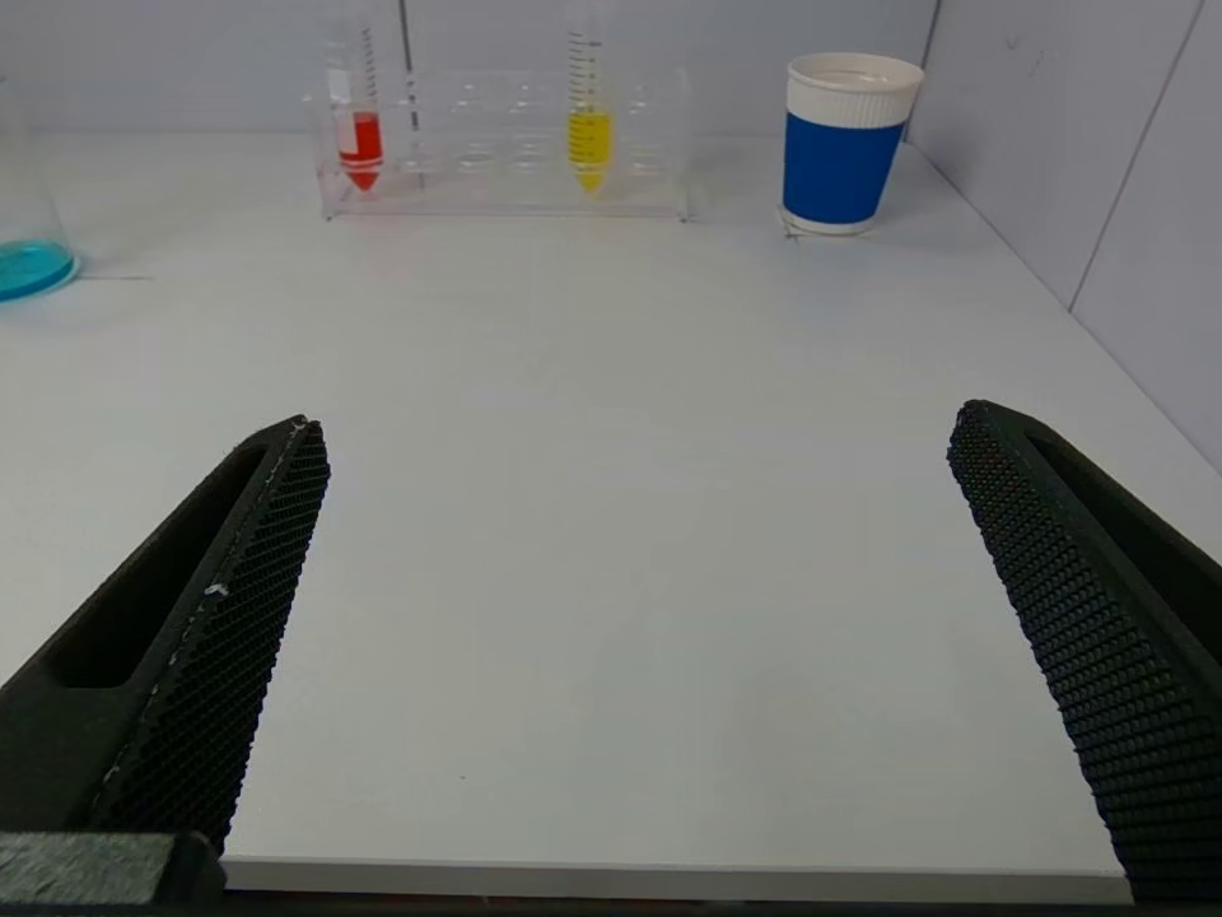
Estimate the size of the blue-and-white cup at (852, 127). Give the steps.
Physical size ≈ 10.9 cm
Opposite edges: (848, 233), (856, 54)
Size in pixels = √((856 − 848)² + (233 − 54)²) = 179 px
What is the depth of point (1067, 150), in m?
0.450
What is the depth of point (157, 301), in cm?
45.2
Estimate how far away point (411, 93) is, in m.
0.656
